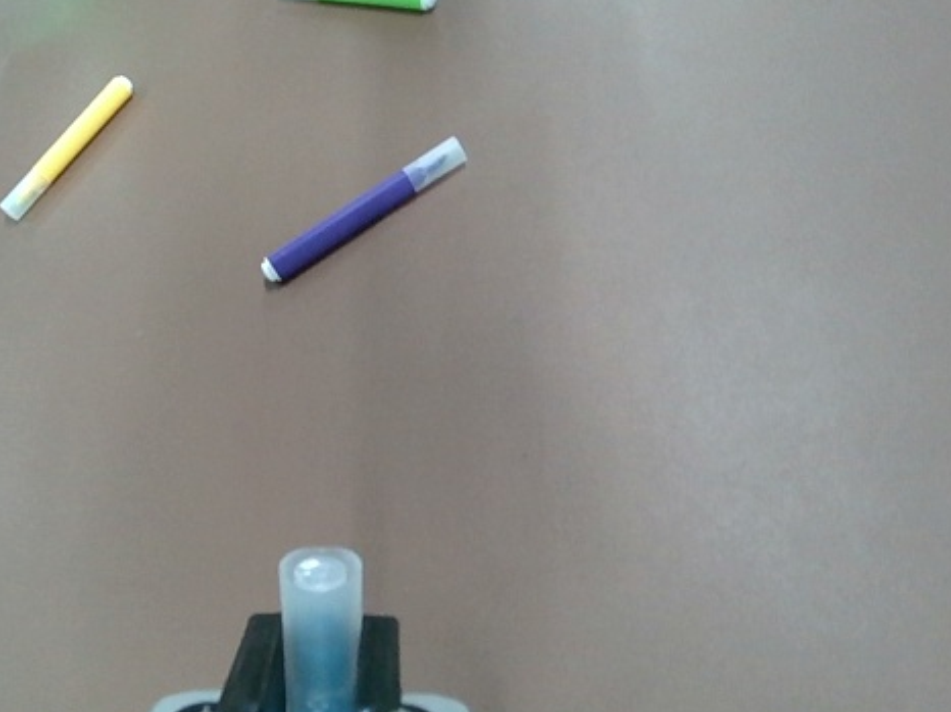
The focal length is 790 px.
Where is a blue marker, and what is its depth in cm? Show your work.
Position in the image: (296, 256)
Edges: (266, 276), (460, 147)
Size in the image = sqrt((460 - 266)^2 + (276 - 147)^2) = 233 px
Real size ≈ 13.2 cm
Depth = focal length * real size / size in the image = 790 * 13.2 / 233 = 44.8 cm
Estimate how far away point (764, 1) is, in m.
0.443
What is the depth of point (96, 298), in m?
0.492
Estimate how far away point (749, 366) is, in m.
0.346
